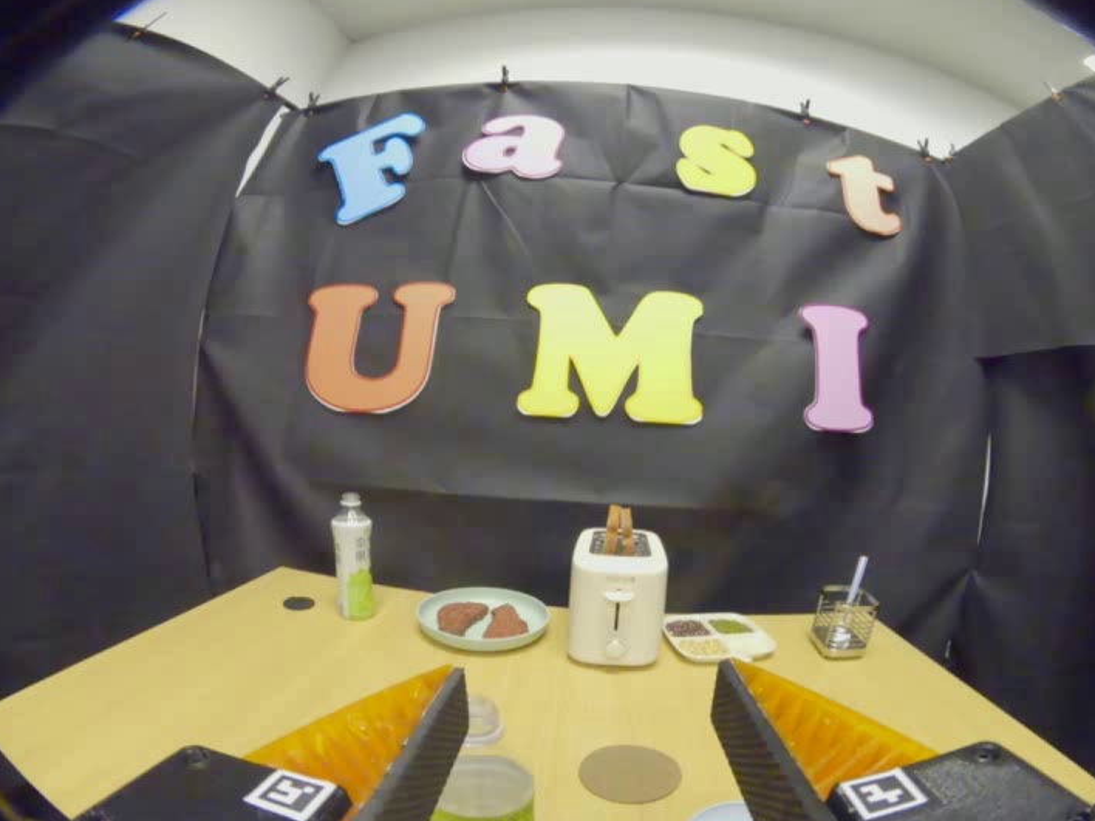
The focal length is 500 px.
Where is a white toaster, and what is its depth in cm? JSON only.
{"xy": [613, 579], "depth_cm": 58.2}
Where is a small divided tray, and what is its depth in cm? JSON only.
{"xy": [715, 637], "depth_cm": 66.9}
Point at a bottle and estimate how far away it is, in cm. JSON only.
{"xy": [351, 524], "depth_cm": 62.3}
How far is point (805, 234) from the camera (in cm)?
88.4
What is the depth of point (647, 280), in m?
0.890
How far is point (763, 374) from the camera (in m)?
0.889
